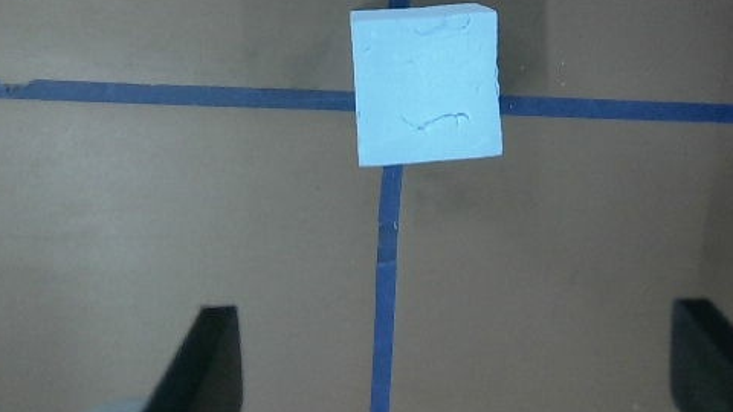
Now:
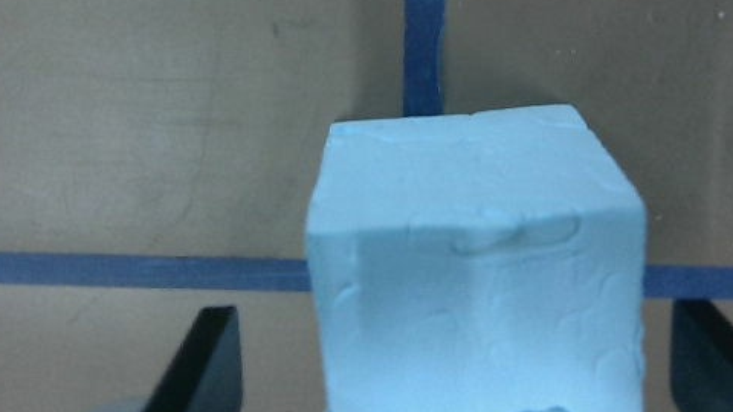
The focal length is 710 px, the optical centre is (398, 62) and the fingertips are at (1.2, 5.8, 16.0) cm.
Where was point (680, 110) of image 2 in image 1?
[530, 9]
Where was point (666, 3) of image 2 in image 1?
out of view
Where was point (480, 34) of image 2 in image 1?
out of view
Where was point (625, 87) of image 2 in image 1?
out of view
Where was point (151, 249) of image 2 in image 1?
[249, 84]
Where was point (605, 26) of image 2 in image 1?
out of view
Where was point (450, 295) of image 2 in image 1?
[413, 53]
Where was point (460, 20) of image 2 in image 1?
out of view
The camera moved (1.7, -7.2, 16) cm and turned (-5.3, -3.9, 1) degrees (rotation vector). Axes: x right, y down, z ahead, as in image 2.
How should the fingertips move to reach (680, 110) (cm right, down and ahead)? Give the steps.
In image 1: (530, 9)
Lens distortion: small
With the camera's turn undone = (530, 9) rotated by (5.3, 3.9, -1) degrees = (581, -62)
Parallax in y = -62 - 110 = -172 px
Pixels from centre = -62 - 62 = -124 px
Depth = (focal length * move down - pixels from centre * move ahead) / parallax = (710 * (-7.2) - (-124) * 16) / (-172) = (-5112 - (-1984)) / (-172) = -3128 / (-172) = 18.2 cm
Right of the camera = (x - centre x) * depth / focal length = (680 - 398) * 18.2 / 710 = 7.2 cm
Down from the camera = (y - centre y) * depth / focal length = (110 - 62) * 18.2 / 710 = 1.2 cm
Offset = (right, down, depth) - fingertips = (7.2, 1.2, 18.2) - (1.2, 5.8, 16.0) = (6.0, -4.6, 2.2) cm
If I closed now, would that point be between the fingertips? no
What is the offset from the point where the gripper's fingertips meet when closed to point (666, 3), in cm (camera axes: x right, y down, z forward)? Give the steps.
In image 1: out of view, so can't triangulate
Estimated depth ≈ 17.2 cm
Right of the camera = (x - centre x) * depth / focal length = (666 - 398) * 17.2 / 710 = 6.5 cm
Down from the camera = (y - centre y) * depth / focal length = (3 - 62) * 17.2 / 710 = -1.4 cm
Offset = (right, down, depth) - fingertips = (6.5, -1.4, 17.2) - (1.2, 5.8, 16.0) = (5.3, -7.2, 1.2) cm
If I closed now, would that point be between the fingertips? no
